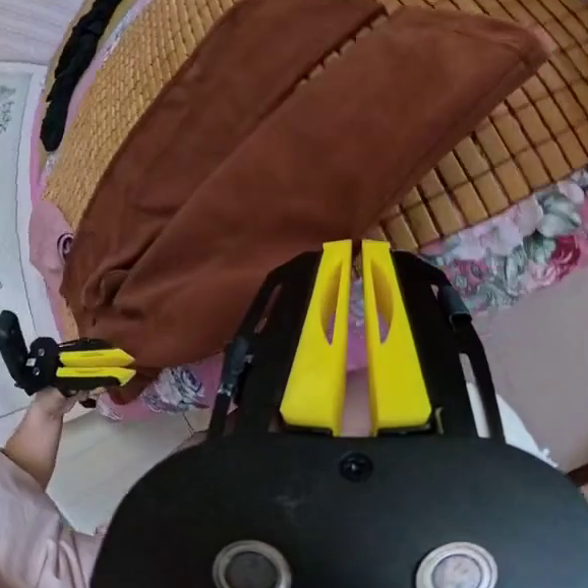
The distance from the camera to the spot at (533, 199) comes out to 17.8 centimetres.
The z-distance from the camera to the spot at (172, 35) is 37.8 centimetres.
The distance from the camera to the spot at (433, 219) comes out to 22.7 centimetres.
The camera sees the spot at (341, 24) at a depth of 22.1 centimetres.
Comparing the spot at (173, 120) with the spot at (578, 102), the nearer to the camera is the spot at (578, 102).
